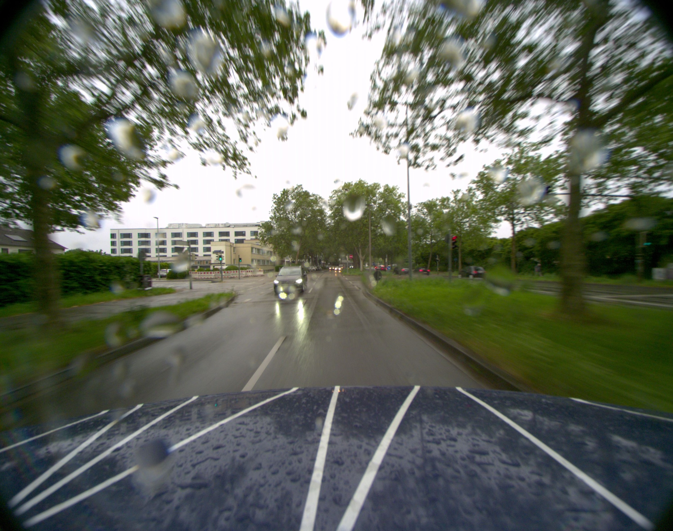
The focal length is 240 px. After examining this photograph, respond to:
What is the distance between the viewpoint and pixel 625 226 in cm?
1830

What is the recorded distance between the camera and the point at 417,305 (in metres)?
8.27

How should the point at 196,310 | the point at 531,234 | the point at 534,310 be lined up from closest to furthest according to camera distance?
1. the point at 534,310
2. the point at 196,310
3. the point at 531,234

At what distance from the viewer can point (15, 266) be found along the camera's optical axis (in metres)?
10.5

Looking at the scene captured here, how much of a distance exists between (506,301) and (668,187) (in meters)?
13.5

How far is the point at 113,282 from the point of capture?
14.9 m

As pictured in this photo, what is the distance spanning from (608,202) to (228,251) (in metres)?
55.0

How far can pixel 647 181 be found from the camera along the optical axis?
16.2 m

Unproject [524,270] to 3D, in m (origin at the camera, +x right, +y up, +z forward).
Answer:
(24.06, -0.31, 30.39)

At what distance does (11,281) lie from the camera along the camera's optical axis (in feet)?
34.0

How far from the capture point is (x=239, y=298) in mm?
13963

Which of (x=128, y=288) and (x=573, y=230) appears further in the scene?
(x=128, y=288)

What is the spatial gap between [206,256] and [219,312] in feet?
257

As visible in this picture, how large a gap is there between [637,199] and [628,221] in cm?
471

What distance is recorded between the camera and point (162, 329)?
243 inches

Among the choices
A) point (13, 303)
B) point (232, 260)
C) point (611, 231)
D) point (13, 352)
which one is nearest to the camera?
point (13, 352)

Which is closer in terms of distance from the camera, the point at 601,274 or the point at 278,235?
the point at 601,274

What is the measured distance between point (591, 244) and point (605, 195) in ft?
20.8

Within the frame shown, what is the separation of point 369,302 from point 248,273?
1152 inches

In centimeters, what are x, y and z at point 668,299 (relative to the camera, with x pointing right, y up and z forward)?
(1739, -163, 1244)

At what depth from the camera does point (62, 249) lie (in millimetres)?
48999

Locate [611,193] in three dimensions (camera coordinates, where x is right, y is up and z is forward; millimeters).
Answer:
(19061, 5200, 16454)

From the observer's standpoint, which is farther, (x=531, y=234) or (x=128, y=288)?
(x=531, y=234)
